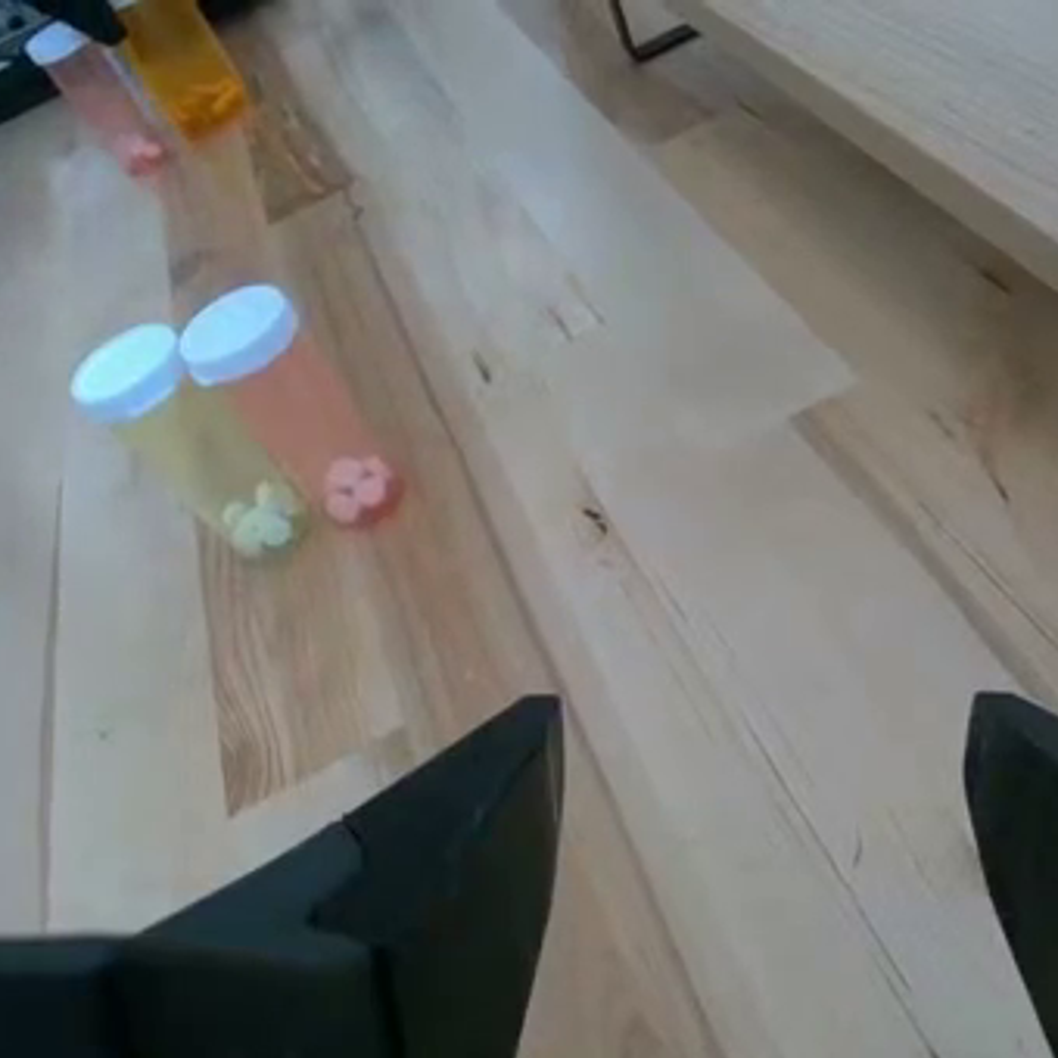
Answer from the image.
<question>Edge to edge, how wide is the pink medicine bottle located at (253, 359)? Reply in plain English.</question>
<answer>I'd say 24 millimetres.</answer>
<question>In the real world, how long is the pink medicine bottle located at (253, 359)? Reply in plain English.</question>
<answer>It's 64 millimetres long.</answer>
<question>What's the 3D distance the yellowish bottle located at (172, 421) to the pink medicine bottle located at (253, 359)? Reply in plain English.</question>
<answer>The distance is about 32 millimetres.</answer>
